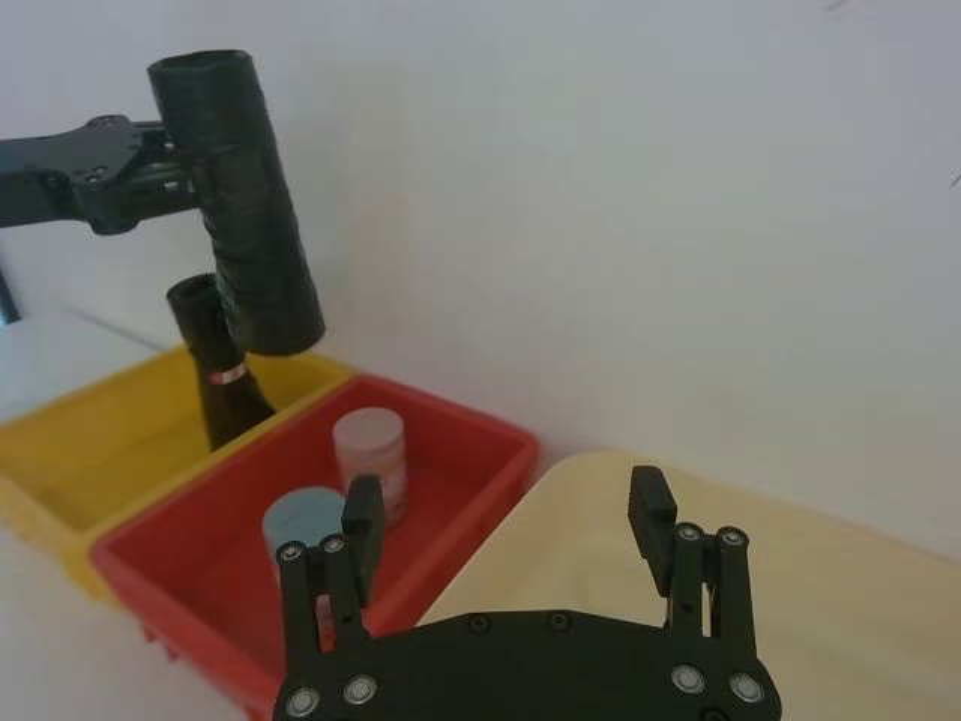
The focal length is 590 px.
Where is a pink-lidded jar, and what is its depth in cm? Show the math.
Pixel: (368, 434)
Edge pixels: (340, 467), (404, 464)
Span in pixels = √((404 − 340)² + (467 − 464)²) = 64 px
True span ≈ 4.5 cm
Depth = focal length × true span ÷ span in pixels = 590 × 4.5 ÷ 64 = 41.5 cm
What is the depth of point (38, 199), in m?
0.255
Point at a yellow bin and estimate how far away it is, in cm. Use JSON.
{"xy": [92, 458], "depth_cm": 50.0}
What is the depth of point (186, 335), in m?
0.442
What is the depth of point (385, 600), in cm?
31.3
